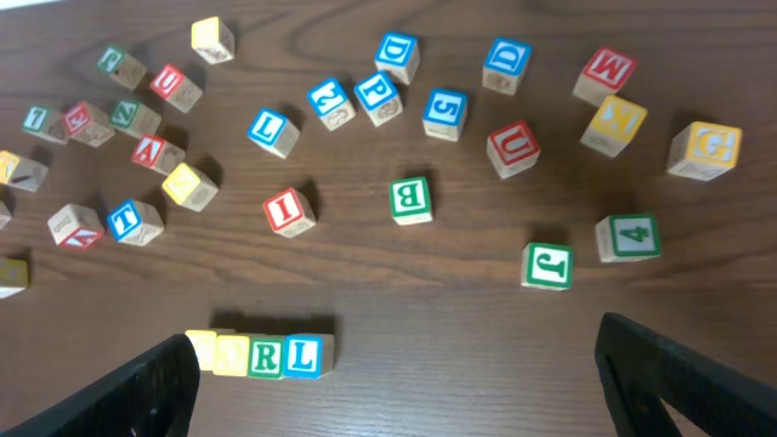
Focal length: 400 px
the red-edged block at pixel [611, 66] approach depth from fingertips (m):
0.254
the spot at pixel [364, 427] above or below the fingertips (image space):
below
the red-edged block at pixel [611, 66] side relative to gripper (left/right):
right
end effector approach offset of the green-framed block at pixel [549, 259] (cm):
17.1
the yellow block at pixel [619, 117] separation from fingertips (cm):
28.7
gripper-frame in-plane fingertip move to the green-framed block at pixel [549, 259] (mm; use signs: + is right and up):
(116, -73)
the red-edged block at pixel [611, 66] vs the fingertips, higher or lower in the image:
higher
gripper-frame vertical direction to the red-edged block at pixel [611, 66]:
up
